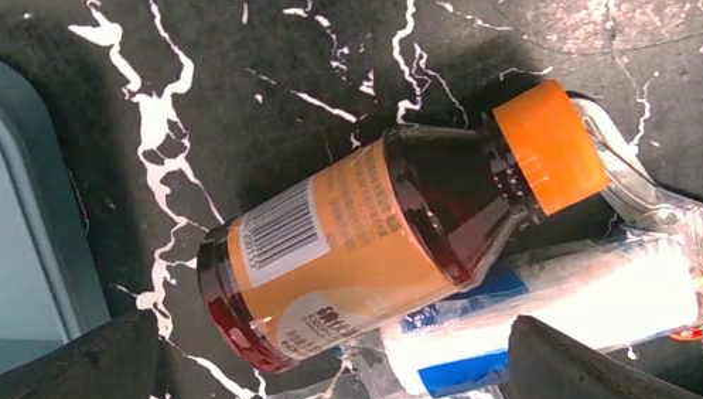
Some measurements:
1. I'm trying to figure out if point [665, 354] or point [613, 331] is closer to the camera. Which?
point [613, 331]
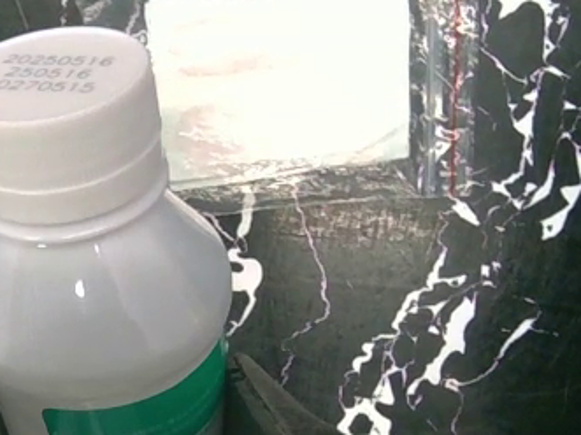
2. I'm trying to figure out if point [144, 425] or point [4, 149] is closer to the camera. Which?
point [4, 149]
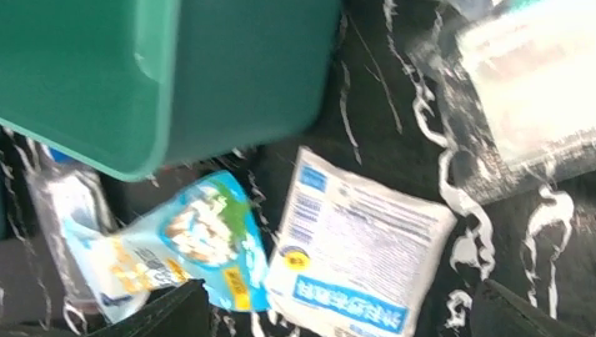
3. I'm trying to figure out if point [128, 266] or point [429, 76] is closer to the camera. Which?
point [429, 76]
